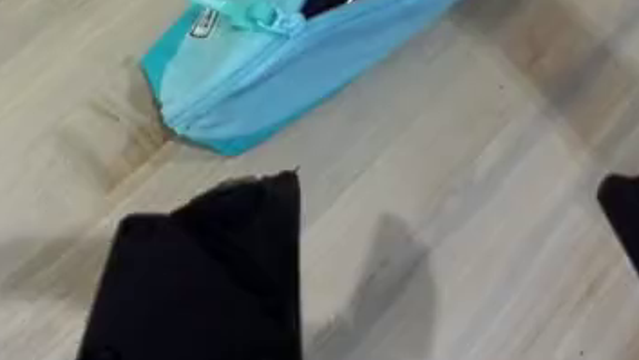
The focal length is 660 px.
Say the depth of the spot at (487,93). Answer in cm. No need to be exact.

44 cm.

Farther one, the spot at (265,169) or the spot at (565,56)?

The spot at (565,56) is farther.

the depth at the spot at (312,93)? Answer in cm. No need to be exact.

The spot at (312,93) sits about 36 cm away.

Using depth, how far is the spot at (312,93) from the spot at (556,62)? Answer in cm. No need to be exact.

Best guess: 19 cm.

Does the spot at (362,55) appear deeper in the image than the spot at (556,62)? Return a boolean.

False

